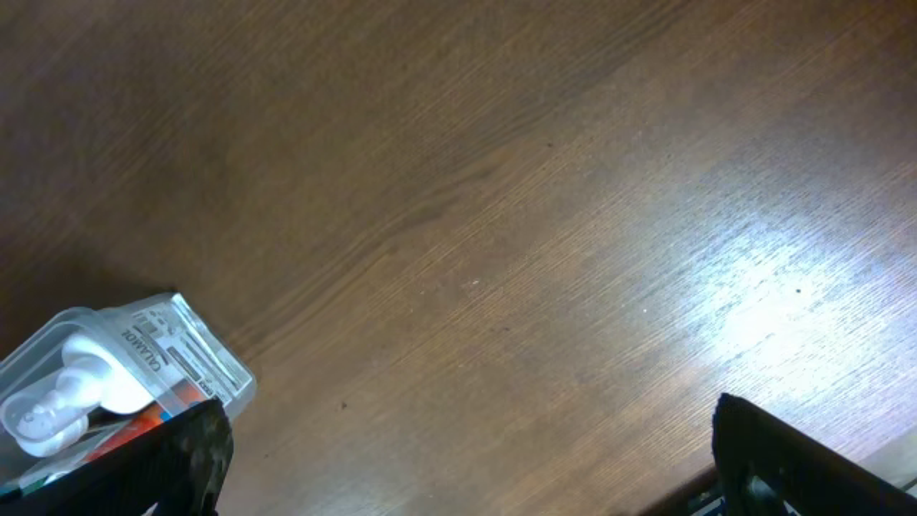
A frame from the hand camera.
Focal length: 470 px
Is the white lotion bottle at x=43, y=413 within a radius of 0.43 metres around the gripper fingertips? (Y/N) Y
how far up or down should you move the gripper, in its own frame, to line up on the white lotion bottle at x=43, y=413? 0.119 metres down
